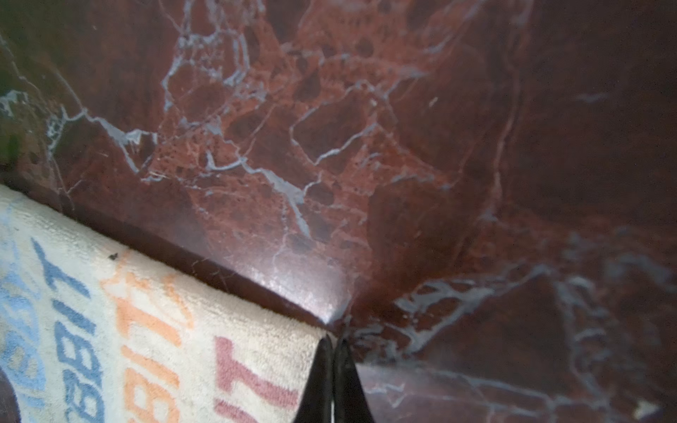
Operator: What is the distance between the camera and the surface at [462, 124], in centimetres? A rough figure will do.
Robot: About 7 cm.
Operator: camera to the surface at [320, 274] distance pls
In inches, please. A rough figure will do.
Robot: About 4 in.
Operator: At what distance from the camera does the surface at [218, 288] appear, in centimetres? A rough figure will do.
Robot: About 11 cm.
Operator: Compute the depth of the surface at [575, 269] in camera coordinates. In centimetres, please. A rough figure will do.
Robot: About 7 cm.
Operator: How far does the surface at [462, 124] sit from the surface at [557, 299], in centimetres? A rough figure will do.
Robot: About 5 cm.
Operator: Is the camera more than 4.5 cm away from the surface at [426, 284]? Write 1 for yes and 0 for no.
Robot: 1
